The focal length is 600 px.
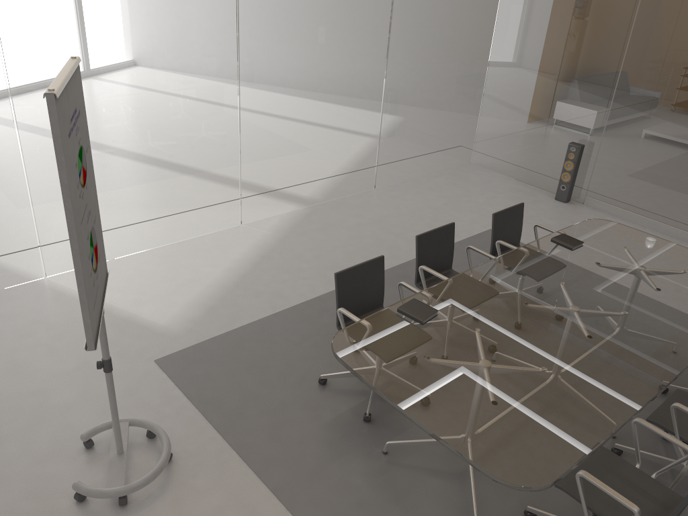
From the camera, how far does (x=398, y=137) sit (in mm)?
7081

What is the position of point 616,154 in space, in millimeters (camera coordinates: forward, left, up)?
(6705, -3066, 1168)

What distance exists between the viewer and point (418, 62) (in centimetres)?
680

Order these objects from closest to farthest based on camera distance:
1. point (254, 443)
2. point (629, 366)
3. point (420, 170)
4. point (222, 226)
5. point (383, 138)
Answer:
point (629, 366)
point (254, 443)
point (222, 226)
point (383, 138)
point (420, 170)

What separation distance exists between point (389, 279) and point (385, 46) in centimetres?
270

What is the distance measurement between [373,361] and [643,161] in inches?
194

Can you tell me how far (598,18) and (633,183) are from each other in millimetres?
1835

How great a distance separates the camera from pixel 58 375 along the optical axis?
385 centimetres

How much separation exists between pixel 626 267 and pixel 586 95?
11.0 feet

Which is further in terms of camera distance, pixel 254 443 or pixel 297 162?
pixel 297 162

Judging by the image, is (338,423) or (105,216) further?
(105,216)

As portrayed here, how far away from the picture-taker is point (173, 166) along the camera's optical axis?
526 cm

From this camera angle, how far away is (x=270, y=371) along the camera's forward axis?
4.03 m

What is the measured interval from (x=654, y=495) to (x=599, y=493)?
262 millimetres

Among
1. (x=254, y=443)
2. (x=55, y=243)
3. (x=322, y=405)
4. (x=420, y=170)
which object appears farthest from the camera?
(x=420, y=170)

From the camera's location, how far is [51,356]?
4.02m

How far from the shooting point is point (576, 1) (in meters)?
6.60

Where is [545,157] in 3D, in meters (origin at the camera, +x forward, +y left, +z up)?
(7.40, -2.50, 1.25)

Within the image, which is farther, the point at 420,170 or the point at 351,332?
the point at 420,170

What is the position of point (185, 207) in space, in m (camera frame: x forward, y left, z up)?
(5.51, 1.47, 0.47)

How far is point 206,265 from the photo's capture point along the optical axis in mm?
5257

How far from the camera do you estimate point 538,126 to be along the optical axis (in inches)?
289

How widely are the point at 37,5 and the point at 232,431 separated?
10.4 ft
